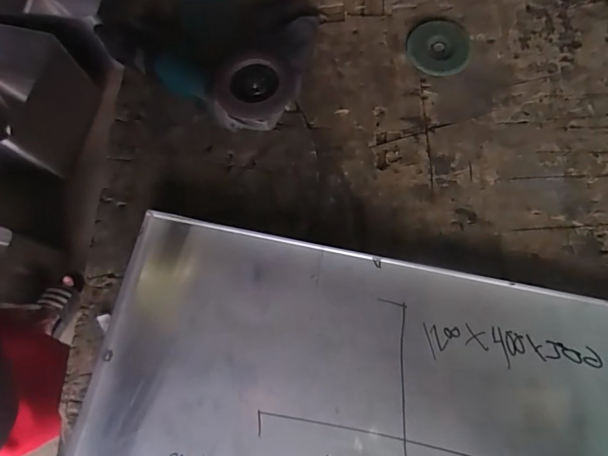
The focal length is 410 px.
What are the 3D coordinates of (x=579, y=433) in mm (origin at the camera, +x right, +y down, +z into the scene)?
(293, 219, 442)

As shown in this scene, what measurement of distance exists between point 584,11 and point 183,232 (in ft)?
2.101

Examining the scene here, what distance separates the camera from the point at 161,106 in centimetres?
57.5

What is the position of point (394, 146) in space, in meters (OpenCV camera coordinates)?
(0.121, -0.109, 0.557)

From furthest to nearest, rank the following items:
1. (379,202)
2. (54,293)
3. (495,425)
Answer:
(54,293)
(379,202)
(495,425)

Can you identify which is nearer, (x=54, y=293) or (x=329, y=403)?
(x=329, y=403)

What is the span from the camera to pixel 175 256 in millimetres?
511

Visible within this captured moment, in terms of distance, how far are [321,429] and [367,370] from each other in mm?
81

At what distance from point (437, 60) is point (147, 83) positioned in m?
0.404

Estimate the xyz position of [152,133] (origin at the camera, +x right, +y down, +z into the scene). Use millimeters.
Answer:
(-209, -131, 573)

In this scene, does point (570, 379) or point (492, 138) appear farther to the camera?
point (492, 138)

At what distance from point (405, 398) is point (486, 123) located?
0.371m

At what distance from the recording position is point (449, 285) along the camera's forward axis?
0.492m

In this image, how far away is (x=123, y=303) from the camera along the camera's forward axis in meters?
0.501

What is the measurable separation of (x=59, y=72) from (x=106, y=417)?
1357mm

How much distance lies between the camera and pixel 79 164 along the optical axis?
1.425 meters

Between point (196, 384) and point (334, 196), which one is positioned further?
point (334, 196)

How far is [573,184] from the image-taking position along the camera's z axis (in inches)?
20.85

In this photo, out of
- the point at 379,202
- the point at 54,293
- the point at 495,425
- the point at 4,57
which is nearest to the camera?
the point at 495,425

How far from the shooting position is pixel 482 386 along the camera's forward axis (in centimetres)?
46.2

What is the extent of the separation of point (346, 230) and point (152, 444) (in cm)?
32.7

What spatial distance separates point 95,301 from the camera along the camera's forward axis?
506 millimetres

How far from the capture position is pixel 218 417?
1.519 ft
